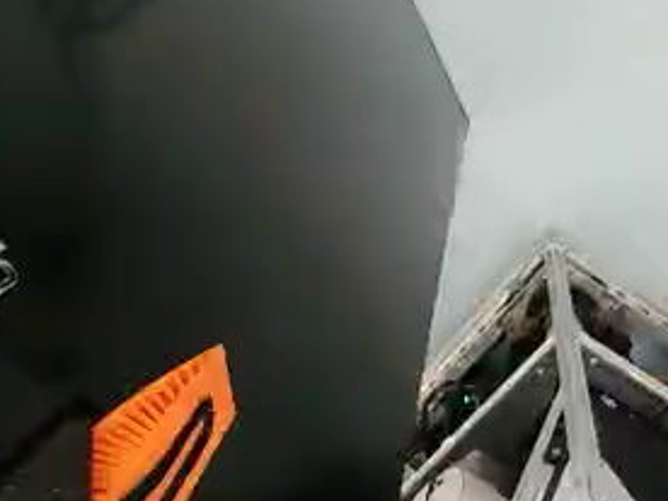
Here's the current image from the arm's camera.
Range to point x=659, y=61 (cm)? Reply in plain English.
Point x=659, y=61 appears at a camera distance of 75.2 cm.

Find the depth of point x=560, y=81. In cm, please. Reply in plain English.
Measured from the camera, point x=560, y=81 is 80.0 cm away.

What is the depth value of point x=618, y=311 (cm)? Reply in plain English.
Point x=618, y=311 has a depth from the camera of 84.9 cm.

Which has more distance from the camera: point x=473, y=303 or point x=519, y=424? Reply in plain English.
Ranking point x=519, y=424 and point x=473, y=303 by depth, the farther comes out as point x=473, y=303.

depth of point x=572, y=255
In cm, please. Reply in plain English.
The estimated depth of point x=572, y=255 from the camera is 85.6 cm.

